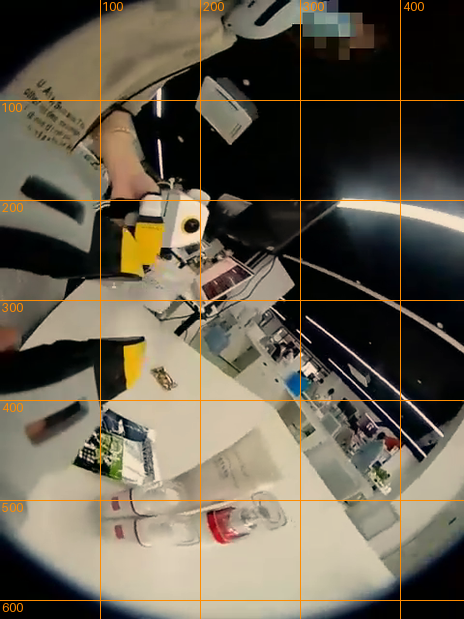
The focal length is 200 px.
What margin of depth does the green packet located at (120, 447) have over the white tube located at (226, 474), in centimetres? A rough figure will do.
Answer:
6
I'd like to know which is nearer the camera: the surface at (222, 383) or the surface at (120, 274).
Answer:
surface at (120, 274)
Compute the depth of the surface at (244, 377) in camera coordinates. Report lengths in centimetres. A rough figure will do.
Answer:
305
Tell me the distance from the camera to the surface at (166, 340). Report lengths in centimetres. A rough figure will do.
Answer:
63
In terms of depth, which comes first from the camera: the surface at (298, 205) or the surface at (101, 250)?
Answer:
surface at (101, 250)
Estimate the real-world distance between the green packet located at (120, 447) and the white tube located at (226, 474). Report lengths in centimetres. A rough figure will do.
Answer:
16
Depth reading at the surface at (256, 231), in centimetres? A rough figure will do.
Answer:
74
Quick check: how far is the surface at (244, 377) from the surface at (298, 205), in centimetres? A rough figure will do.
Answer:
278
